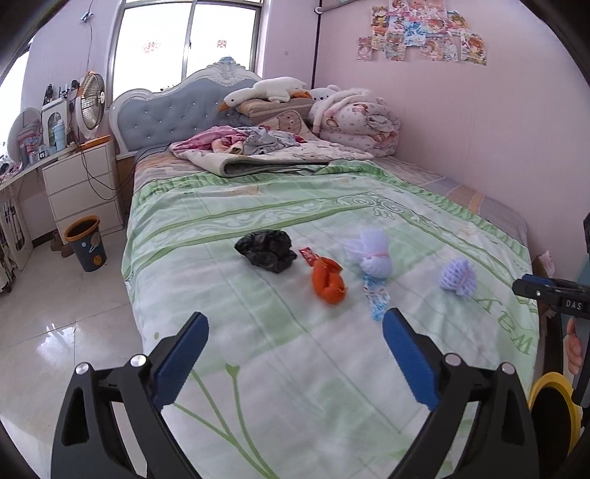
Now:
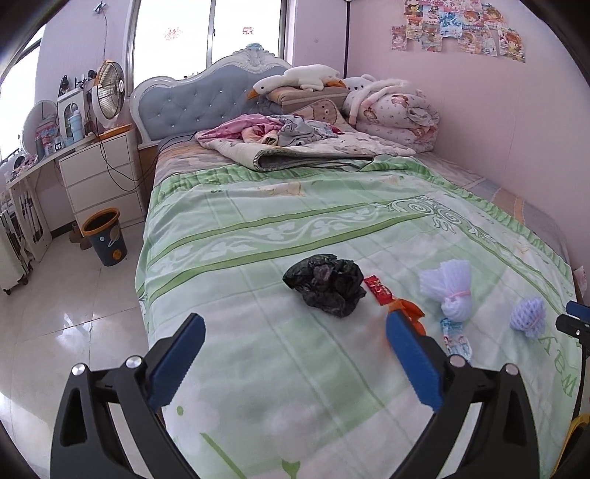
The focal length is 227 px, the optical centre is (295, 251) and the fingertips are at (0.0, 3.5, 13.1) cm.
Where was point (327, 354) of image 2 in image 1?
[263, 294]
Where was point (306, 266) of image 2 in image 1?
[250, 236]
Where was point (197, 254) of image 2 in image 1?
[173, 237]
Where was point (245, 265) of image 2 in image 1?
[209, 242]
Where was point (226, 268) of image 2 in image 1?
[195, 244]
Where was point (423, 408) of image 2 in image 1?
[341, 336]
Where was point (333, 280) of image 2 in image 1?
[268, 242]
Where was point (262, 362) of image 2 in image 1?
[216, 299]
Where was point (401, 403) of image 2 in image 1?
[322, 331]
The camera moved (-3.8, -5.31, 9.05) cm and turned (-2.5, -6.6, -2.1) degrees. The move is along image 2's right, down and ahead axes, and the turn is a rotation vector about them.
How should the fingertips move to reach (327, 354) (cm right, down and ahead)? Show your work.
Match in image 1: (263, 294)
Lens distortion: too large to triangulate
Estimated depth ≈ 19.1 cm
Right of the camera ≈ 2.9 cm
Down from the camera ≈ 9.5 cm
From the fingertips = (right, down, depth) - fingertips = (2.9, 9.5, 19.1) - (0.0, 3.5, 13.1) = (2.9, 6.0, 6.0) cm
Between the fingers? no
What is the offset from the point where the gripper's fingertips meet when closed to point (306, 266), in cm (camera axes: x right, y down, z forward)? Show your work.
Match in image 1: (250, 236)
Lens distortion: small
With the camera's turn undone = (250, 236) rotated by (2.5, 6.6, 2.1) degrees = (277, 225)
Parallax in y = 225 - 266 = -41 px
Pixels from centre = 225 - 251 = -26 px
Depth = (focal length · move down - pixels from centre · move ahead) / parallax = (227 · (-5.31) - (-26) · 9.05) / (-41) = (-1205.37 - (-235.3)) / (-41) = -970.07 / (-41) = 23.7 cm
Right of the camera = (x - centre x) · depth / focal length = (306 - 295) · 23.7 / 227 = 1.1 cm
Down from the camera = (y - centre y) · depth / focal length = (266 - 251) · 23.7 / 227 = 1.6 cm
From the fingertips = (right, down, depth) - fingertips = (1.1, 1.6, 23.7) - (0.0, 3.5, 13.1) = (1.1, -1.9, 10.6) cm
Between the fingers? no
